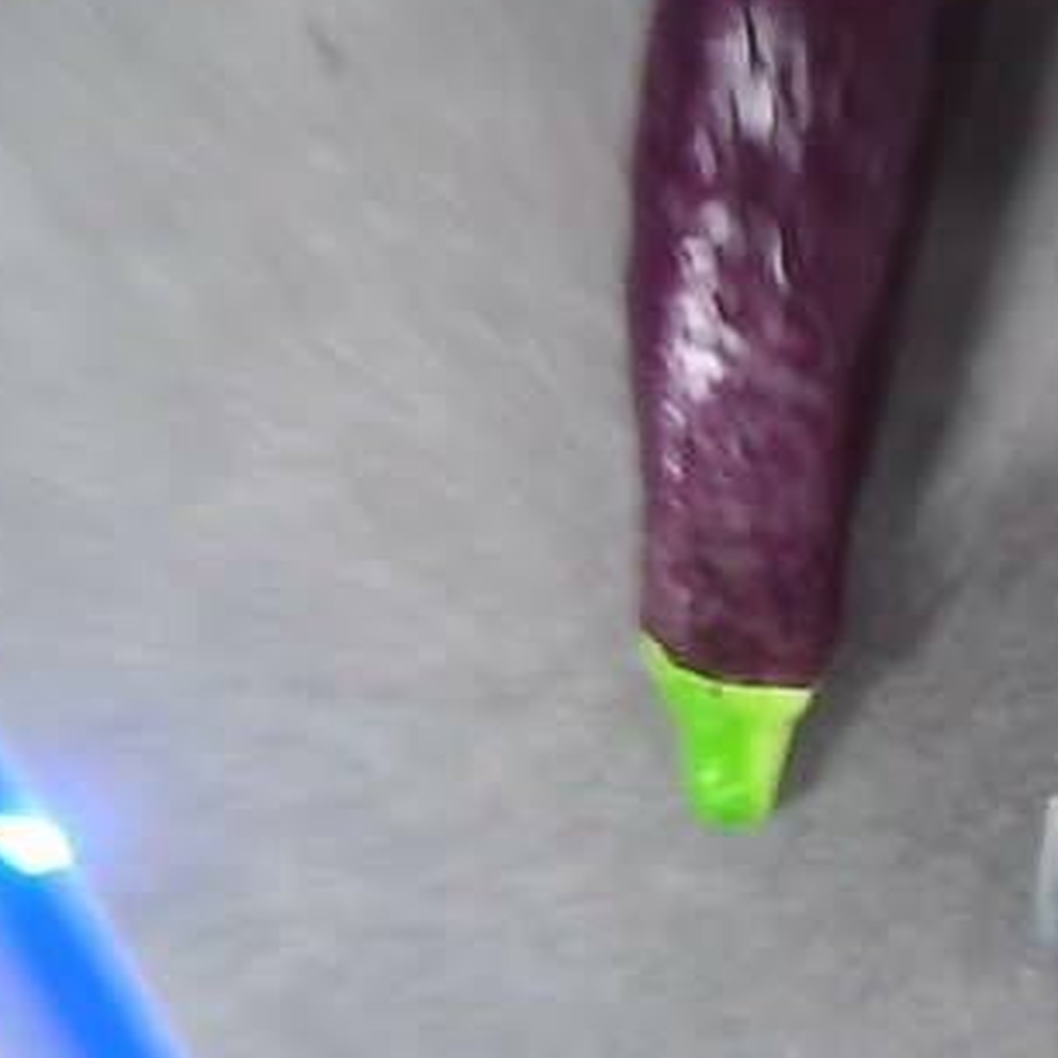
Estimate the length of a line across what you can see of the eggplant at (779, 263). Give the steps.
Actual span ≈ 3.4 cm
Endpoints: (630, 236), (892, 284)
Span in the image = √((892 - 630)² + (284 - 236)²) = 266 px
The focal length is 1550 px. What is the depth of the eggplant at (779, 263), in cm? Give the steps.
Distance = focal length × actual span / span in the image = 1550 × 3.4 / 266 = 19.8 cm
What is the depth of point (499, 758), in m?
0.235
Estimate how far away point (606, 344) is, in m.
0.229
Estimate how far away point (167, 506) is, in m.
0.248
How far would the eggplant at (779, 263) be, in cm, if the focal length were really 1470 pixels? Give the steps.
Distance = focal length × actual span / span in the image = 1470 × 3.4 / 266 = 18.8 cm
